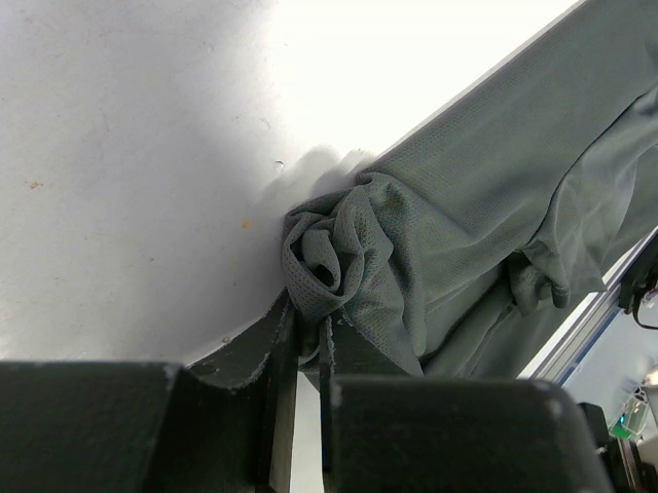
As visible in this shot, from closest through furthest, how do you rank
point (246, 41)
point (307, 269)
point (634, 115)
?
point (246, 41) → point (307, 269) → point (634, 115)

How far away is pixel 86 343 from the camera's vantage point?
0.368ft

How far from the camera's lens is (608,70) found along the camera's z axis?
20.9 centimetres

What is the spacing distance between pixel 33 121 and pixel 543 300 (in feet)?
0.872

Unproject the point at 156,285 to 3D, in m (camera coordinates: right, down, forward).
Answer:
(-0.050, 0.011, 0.118)

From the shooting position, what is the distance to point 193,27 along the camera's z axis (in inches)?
3.83

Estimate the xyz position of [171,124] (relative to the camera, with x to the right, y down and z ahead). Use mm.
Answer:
(-40, -32, 103)

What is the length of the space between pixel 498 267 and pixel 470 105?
0.102 m

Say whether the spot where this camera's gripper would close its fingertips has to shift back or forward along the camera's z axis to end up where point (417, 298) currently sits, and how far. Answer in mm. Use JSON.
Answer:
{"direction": "forward", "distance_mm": 21}

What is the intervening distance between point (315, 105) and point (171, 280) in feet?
0.228

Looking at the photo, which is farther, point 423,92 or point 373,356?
point 423,92

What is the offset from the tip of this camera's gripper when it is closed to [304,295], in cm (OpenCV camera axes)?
(-0.1, -0.3, -2.2)

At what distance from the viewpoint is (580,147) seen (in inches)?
8.60

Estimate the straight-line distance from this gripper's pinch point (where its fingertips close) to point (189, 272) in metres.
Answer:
0.046

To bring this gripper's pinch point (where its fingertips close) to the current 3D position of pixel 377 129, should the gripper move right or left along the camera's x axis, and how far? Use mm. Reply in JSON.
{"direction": "right", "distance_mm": 24}

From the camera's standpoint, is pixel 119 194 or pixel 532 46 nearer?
pixel 119 194

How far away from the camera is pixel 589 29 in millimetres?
191

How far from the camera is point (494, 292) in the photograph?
0.237 metres

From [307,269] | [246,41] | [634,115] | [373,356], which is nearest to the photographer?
[373,356]

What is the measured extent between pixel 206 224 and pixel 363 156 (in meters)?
0.061

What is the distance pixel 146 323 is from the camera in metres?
0.120

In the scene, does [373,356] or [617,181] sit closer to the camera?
[373,356]

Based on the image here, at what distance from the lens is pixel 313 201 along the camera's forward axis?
0.138 meters

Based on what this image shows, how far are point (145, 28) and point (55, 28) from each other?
0.059 feet

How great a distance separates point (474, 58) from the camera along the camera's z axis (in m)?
0.159

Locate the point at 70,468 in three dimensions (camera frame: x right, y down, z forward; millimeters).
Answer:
(-19, 16, 29)

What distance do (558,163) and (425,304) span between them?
4.30 inches
